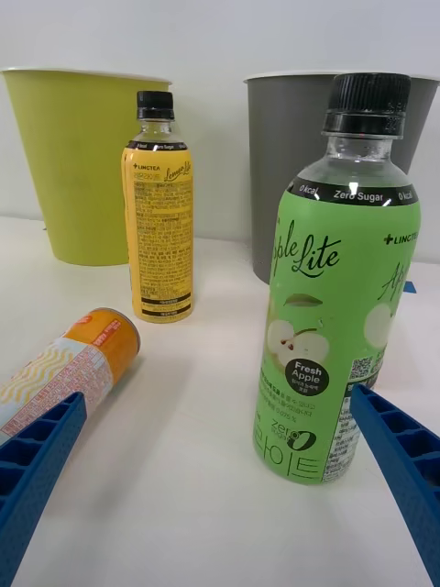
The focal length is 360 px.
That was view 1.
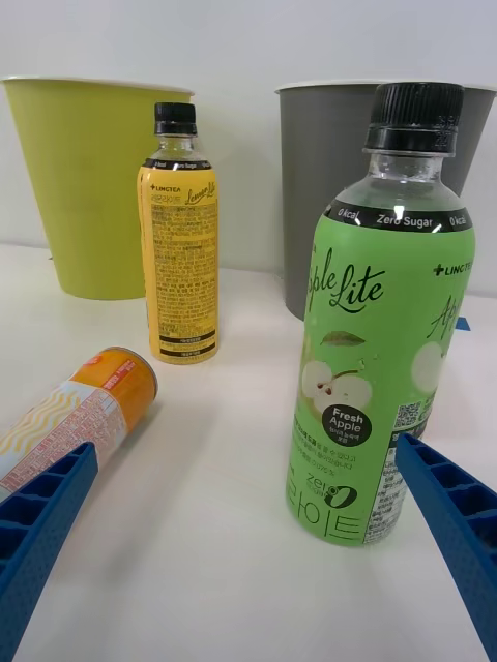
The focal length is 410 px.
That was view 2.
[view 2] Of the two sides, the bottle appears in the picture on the right.
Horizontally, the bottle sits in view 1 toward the right.
